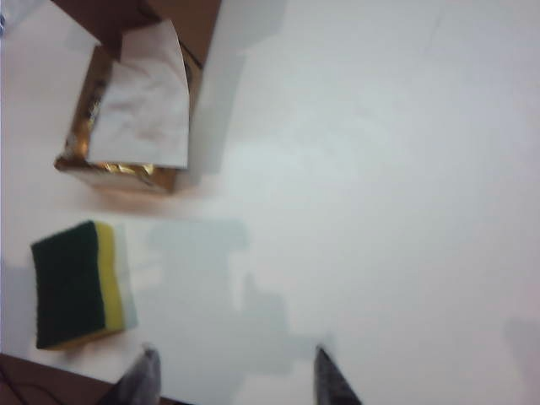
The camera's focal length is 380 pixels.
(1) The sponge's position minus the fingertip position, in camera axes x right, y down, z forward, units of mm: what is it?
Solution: [-163, 50, 244]
